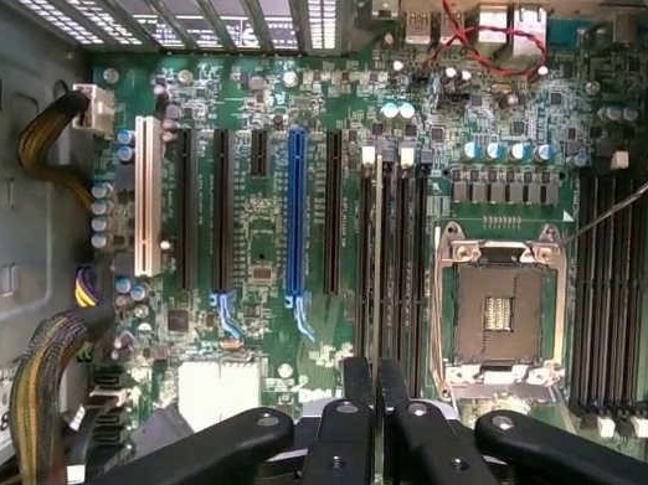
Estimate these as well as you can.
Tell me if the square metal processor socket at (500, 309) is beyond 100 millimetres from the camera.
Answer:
yes
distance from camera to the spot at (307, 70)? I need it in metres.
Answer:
about 0.268 metres
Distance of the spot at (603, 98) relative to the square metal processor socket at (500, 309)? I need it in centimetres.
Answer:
about 13.2 centimetres
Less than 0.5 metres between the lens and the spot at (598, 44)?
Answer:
yes
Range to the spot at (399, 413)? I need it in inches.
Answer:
about 4.4 inches
